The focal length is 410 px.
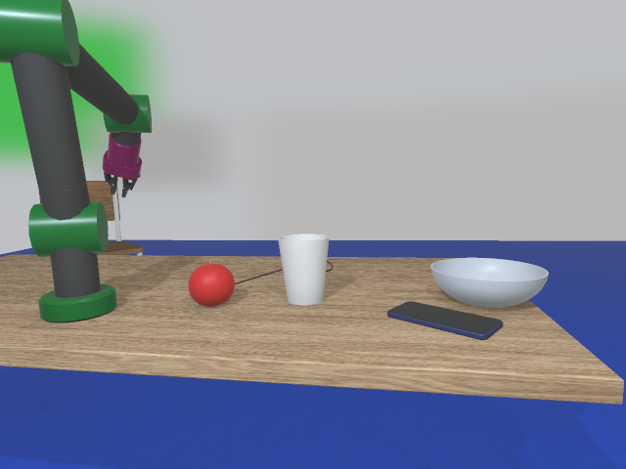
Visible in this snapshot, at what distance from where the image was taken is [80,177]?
0.633 m

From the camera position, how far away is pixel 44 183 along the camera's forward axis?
0.609 m

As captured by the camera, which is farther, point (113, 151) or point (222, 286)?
point (113, 151)

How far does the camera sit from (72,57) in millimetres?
569

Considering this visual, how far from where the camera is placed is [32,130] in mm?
578

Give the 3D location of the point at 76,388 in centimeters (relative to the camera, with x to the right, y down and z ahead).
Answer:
(-97.4, 63.5, 168.2)

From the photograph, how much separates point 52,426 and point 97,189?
151.8 cm

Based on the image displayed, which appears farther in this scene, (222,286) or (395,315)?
(222,286)

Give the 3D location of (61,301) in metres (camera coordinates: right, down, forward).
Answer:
(-0.393, 0.105, 0.637)

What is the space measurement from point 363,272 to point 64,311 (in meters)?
0.584

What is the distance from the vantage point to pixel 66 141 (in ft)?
1.962

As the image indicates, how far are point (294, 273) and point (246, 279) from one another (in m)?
0.219

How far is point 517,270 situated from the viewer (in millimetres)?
735

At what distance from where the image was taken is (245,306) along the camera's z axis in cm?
70.2

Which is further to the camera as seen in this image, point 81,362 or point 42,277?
point 42,277

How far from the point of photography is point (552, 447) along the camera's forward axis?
125.2 centimetres

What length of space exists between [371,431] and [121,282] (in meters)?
0.941
